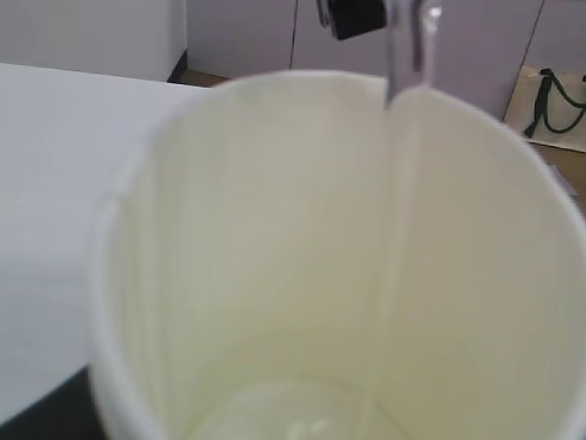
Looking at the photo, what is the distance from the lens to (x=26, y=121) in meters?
0.416

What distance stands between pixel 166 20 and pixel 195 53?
0.414 m

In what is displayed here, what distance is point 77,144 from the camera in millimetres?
400

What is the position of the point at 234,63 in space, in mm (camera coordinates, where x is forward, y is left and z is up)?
(2195, 223, 595)

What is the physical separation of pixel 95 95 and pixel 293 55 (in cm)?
177.7

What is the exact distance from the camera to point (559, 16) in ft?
6.446

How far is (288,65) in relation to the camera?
2180 millimetres

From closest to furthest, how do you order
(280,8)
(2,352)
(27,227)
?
1. (2,352)
2. (27,227)
3. (280,8)

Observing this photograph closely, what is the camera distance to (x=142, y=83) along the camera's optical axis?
48.3 centimetres

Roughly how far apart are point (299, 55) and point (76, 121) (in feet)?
5.960

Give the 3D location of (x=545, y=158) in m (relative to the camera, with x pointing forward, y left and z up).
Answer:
(2.095, -0.914, 0.224)

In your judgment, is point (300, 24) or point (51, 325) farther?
point (300, 24)

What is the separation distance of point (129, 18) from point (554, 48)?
1.468 m

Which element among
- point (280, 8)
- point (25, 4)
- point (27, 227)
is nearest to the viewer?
point (27, 227)

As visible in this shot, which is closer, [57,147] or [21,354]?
[21,354]

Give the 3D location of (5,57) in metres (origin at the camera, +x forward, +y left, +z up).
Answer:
(0.857, 0.419, 0.238)

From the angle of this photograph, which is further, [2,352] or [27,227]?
[27,227]

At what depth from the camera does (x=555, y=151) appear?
2.143 metres

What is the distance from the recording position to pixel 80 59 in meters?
1.143

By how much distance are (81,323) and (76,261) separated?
44 millimetres

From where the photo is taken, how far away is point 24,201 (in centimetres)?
34.6

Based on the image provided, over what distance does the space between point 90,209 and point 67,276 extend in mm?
56

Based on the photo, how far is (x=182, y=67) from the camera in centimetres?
213.2
